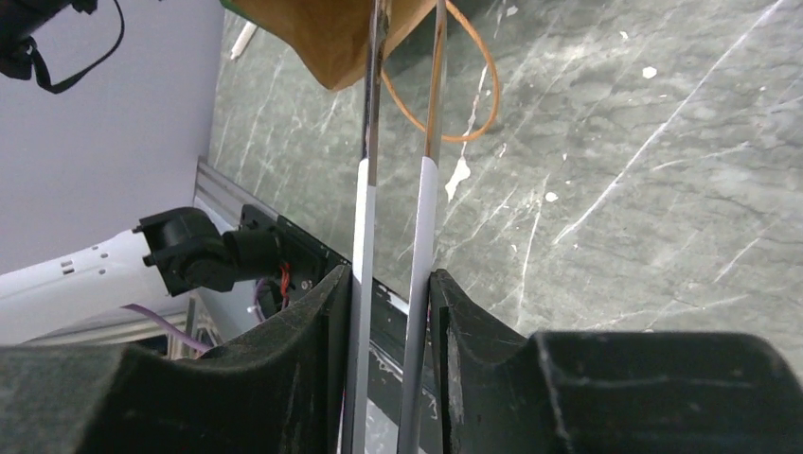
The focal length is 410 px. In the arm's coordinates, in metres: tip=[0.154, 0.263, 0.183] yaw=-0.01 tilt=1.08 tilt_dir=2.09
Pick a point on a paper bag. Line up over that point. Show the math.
Paper bag: pixel (322, 26)
Where the gripper would land: (579, 252)
Gap right in the image ~ -0.167 m
Gap up in the image ~ 0.175 m
Image right, in the arm's axes = (cos(yaw), sin(yaw)) = (cos(-0.01), sin(-0.01)) = (1.000, -0.010)
Image up, in the arm's axes = (-sin(yaw), cos(yaw)) = (0.010, 1.000)
Move = gap right * image right + gap up * image up = -0.167 * (1.000, -0.010) + 0.175 * (0.010, 1.000) = (-0.165, 0.177) m
Goal = tip + move = (0.154, 0.263) + (-0.165, 0.177) = (-0.011, 0.440) m
Length of the move = sqrt((-0.165)**2 + 0.177**2) = 0.242 m
Lined up before moving (within 0.02 m)? 0.242 >= 0.02, so no
